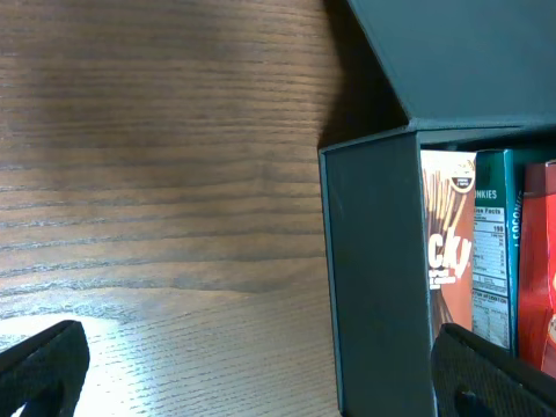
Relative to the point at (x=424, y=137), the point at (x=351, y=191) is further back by 4.1 cm.
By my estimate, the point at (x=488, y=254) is 26.7 cm from the camera.
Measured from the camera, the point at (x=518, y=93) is 21.0 cm away.
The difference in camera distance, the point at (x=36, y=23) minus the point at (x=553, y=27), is -9.0 cm.
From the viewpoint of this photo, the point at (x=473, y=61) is 20.7 cm away.
